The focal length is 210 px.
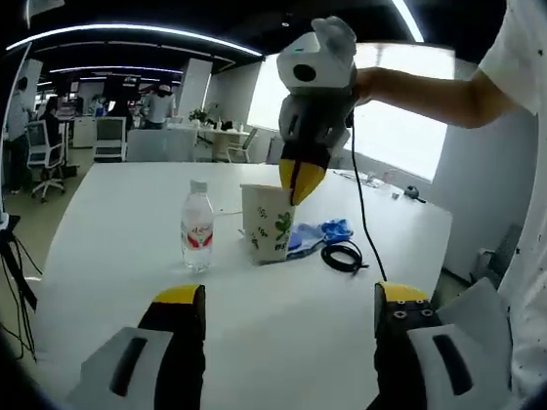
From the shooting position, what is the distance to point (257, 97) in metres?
4.364

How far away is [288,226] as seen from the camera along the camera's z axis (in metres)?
0.222

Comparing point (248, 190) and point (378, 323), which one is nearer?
point (378, 323)

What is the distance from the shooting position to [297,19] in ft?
7.779

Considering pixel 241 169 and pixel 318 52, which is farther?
pixel 241 169

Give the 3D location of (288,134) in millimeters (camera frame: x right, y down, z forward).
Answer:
(16, -79, 220)

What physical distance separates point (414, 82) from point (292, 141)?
192 mm

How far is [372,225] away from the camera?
74.8 cm

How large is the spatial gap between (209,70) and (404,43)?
5.200m

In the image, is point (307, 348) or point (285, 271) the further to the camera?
point (285, 271)

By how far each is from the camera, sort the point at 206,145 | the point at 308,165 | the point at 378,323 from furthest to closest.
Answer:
the point at 206,145 → the point at 308,165 → the point at 378,323

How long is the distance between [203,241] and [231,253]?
12.0cm

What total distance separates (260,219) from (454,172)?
252.0 cm

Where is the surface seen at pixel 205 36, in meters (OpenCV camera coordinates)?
(-1.477, -3.372, 2.960)

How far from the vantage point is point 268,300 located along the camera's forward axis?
1.102 ft

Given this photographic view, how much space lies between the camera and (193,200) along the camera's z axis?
0.312m

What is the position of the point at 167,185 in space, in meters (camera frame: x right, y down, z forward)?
(-0.401, -0.067, 0.700)

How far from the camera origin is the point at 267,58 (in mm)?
4016

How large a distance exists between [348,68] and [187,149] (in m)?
1.189

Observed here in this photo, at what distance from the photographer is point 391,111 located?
2.169 metres

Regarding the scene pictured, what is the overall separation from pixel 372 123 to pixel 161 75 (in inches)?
239.07

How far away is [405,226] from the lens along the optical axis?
80.3 cm

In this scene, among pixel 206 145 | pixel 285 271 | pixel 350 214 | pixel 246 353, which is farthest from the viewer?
pixel 206 145
